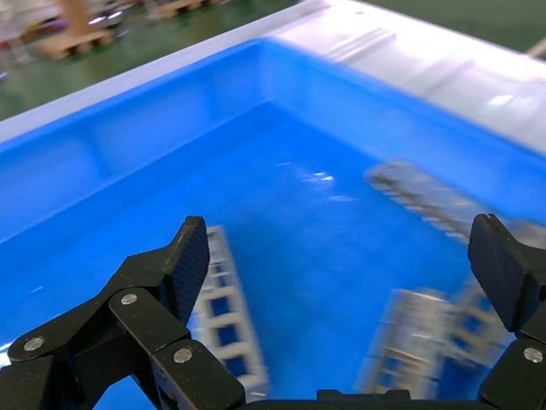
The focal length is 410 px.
Query: Let me know the depth of the spot at pixel (x=310, y=319).
A: 16 centimetres
B: 28 centimetres
Result: B
Query: Let me know the depth of the spot at pixel (x=173, y=187).
A: 159 centimetres
B: 99 centimetres
C: 62 centimetres
D: 38 centimetres
Result: D
Query: Let me know the depth of the spot at pixel (x=208, y=182).
A: 148 centimetres
B: 20 centimetres
C: 38 centimetres
D: 75 centimetres
Result: C
Query: Let me know the depth of the spot at pixel (x=52, y=27).
A: 394 centimetres
B: 880 centimetres
C: 589 centimetres
Result: A
Query: Let me know the depth of the spot at pixel (x=277, y=23).
A: 35 centimetres
B: 57 centimetres
Result: B
Query: Let me know the depth of the spot at pixel (x=447, y=243).
A: 31 centimetres
B: 16 centimetres
C: 60 centimetres
D: 116 centimetres
Result: A
Query: What's the distance from my viewpoint to the spot at pixel (x=48, y=332)?
A: 21 centimetres
B: 7 centimetres
C: 15 centimetres
D: 10 centimetres
Result: D
Query: Estimate the true distance between the spot at pixel (x=277, y=23) and the spot at pixel (x=173, y=187).
A: 17 centimetres
B: 32 centimetres
Result: B
